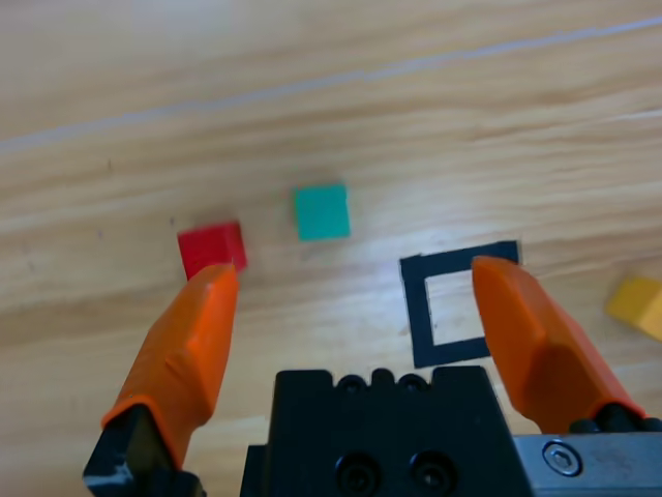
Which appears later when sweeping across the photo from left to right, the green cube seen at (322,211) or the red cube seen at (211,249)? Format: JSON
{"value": "the green cube"}
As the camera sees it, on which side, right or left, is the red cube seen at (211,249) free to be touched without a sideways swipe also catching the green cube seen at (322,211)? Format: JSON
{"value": "left"}
